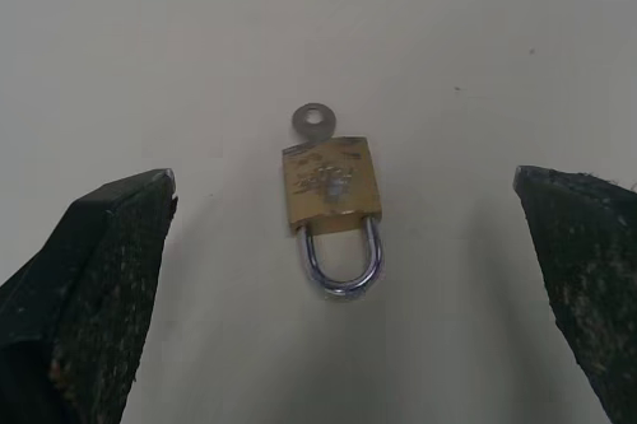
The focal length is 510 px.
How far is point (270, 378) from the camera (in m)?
0.110
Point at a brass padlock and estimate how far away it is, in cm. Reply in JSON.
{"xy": [331, 187], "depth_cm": 12.6}
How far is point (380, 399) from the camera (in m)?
0.106
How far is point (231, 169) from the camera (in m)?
0.142
